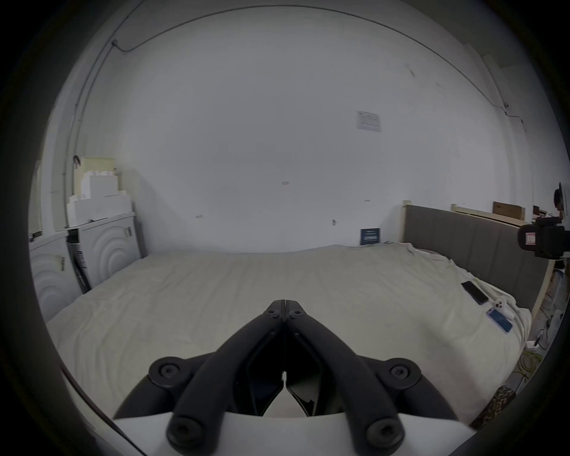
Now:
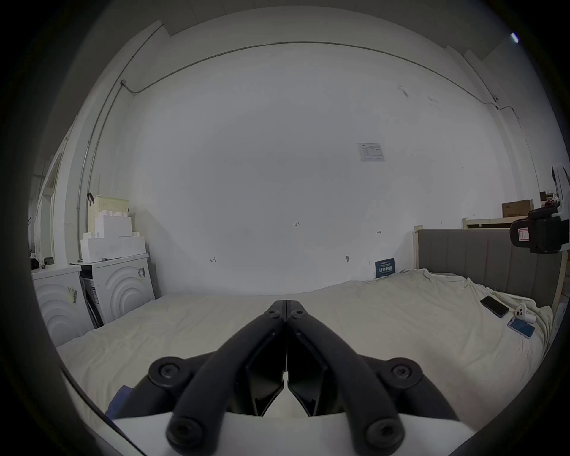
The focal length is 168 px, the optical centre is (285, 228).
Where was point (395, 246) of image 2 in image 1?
[382, 217]
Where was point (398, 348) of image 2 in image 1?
[379, 314]
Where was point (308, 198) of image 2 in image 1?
[300, 158]
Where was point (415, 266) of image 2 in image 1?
[400, 239]
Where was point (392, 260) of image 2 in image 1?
[377, 230]
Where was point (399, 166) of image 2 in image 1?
[395, 140]
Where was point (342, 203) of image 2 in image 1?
[333, 167]
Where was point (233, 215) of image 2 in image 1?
[222, 170]
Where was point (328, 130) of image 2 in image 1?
[327, 94]
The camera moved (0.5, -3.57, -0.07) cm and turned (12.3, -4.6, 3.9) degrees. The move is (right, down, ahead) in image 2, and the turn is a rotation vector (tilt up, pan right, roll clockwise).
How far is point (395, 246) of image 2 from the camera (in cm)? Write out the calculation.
Same point in image 1: (382, 217)
Lens distortion: too large to triangulate
Depth by eye ≈ 113.1 cm
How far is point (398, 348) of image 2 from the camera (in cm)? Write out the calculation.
Same point in image 1: (379, 314)
Lens distortion: too large to triangulate
Depth by eye ≈ 36.6 cm
